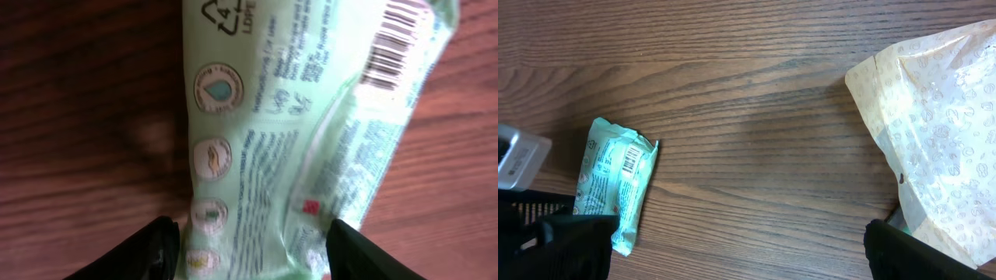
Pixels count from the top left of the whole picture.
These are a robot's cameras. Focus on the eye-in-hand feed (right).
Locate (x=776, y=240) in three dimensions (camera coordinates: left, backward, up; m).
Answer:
(-0.030, -0.238, -0.096)

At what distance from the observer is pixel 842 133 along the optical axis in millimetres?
207

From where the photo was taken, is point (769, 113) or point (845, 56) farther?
point (769, 113)

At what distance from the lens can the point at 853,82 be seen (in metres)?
0.145

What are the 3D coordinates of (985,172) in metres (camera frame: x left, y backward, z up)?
(-0.142, -0.148, -0.020)

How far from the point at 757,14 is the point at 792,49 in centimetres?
4.3

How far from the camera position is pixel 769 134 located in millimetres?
224

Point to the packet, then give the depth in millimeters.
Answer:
(614, 186), 267 millimeters

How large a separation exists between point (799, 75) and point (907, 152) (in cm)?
9.8

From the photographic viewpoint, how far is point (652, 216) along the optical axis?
0.275 metres

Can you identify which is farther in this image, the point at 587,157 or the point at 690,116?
the point at 587,157

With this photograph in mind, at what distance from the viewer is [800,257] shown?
234mm

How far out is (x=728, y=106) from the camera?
0.756 ft

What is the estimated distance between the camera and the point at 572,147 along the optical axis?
0.291 m

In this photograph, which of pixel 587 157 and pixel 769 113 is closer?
pixel 769 113

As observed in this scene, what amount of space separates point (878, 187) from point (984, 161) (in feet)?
0.236

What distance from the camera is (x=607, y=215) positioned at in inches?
10.84

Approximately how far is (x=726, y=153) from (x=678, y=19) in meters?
0.131
